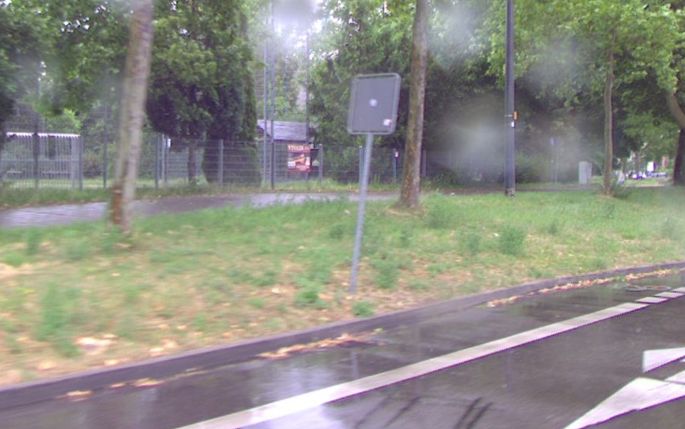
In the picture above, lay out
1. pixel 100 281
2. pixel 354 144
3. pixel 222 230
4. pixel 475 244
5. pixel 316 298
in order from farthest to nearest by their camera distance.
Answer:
pixel 354 144 > pixel 475 244 > pixel 222 230 > pixel 316 298 > pixel 100 281

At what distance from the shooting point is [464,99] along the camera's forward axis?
121 feet

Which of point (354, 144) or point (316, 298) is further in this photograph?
point (354, 144)

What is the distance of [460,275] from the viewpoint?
11.6m

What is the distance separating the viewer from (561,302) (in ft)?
35.9

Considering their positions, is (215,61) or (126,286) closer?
(126,286)

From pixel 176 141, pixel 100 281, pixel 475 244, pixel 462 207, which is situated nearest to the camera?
pixel 100 281

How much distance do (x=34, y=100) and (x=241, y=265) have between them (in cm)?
1556

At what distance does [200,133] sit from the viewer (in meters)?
25.9

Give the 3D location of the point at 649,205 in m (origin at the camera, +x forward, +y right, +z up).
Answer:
(26.15, 8.66, 0.30)

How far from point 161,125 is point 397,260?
15.8 m

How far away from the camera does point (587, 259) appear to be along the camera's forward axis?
14208mm

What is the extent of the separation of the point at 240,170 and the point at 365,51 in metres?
9.34

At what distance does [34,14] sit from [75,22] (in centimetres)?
134

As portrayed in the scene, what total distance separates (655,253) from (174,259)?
9.15 m

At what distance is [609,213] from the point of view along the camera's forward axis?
21665 millimetres

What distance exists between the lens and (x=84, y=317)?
7.17 m

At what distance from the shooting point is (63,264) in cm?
893

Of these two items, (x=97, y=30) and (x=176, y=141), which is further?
(x=176, y=141)

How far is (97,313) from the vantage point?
735 cm

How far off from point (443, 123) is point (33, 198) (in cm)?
2068

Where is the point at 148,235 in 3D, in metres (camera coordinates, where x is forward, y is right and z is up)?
(11.38, -2.69, -0.29)

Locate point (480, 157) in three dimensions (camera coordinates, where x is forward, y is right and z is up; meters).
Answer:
(39.43, 6.05, 2.50)
